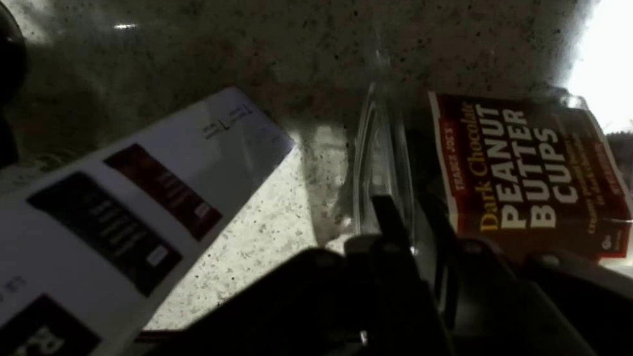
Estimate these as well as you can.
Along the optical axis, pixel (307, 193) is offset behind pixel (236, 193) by 10.3 cm.
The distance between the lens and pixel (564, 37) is 25.4 cm.
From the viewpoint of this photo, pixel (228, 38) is 29.4 cm away.
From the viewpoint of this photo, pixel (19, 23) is 32.1 cm away.
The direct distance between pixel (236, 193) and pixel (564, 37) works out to 19.4 cm.
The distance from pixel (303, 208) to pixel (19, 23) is 23.2 cm.
